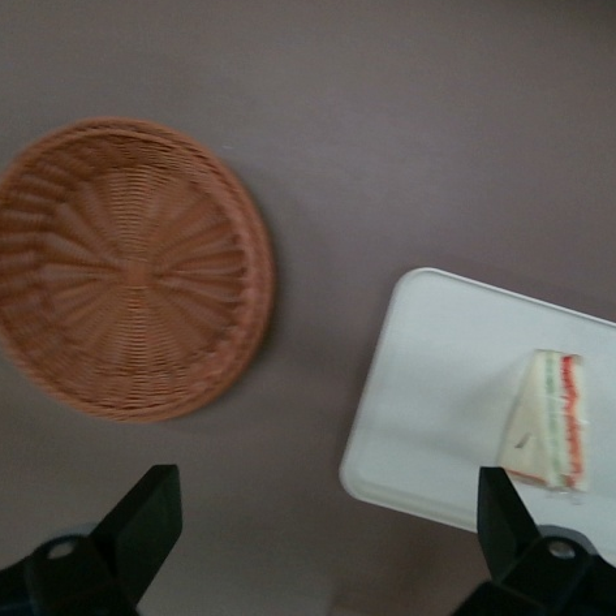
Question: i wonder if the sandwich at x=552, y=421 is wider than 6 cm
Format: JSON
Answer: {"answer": true}

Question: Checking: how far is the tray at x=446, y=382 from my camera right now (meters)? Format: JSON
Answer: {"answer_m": 0.541}

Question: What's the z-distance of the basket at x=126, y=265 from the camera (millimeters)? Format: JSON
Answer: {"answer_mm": 522}

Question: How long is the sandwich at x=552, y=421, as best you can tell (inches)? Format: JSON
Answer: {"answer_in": 6.0}

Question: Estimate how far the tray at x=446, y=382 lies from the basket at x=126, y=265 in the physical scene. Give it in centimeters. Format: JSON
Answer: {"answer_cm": 35.6}

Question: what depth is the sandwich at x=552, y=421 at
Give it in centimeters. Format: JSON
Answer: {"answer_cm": 54.0}

